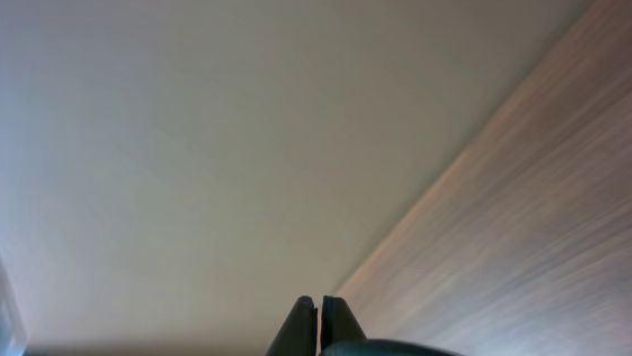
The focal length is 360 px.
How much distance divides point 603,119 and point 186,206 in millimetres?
630

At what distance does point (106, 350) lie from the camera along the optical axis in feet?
3.60

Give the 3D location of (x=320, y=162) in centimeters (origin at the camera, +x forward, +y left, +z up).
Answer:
(61.1, -0.8, 2.5)

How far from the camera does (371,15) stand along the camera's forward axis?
0.43 meters

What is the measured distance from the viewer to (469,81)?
50.9cm

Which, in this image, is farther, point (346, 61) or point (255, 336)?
point (255, 336)

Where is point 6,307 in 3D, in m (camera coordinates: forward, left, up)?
(0.905, 0.768, -0.321)

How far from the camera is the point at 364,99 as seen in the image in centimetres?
52.2

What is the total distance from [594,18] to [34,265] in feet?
3.50

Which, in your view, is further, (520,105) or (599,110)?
(520,105)

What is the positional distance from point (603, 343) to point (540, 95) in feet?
0.95

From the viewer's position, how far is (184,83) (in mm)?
487

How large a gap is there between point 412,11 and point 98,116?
0.45 meters

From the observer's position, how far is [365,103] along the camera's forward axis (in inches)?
20.83

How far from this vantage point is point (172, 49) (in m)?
0.45

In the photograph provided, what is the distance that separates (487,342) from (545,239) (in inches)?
6.07

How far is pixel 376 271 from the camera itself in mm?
761

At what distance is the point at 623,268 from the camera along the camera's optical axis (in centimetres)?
33.0

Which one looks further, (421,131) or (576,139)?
(421,131)

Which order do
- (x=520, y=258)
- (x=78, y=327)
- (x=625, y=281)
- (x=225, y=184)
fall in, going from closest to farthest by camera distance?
(x=625, y=281) → (x=520, y=258) → (x=225, y=184) → (x=78, y=327)

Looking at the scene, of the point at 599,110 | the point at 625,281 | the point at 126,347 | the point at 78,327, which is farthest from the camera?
the point at 126,347

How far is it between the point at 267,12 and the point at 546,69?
0.36 m

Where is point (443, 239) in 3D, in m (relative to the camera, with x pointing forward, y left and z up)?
(0.582, -0.207, -0.099)
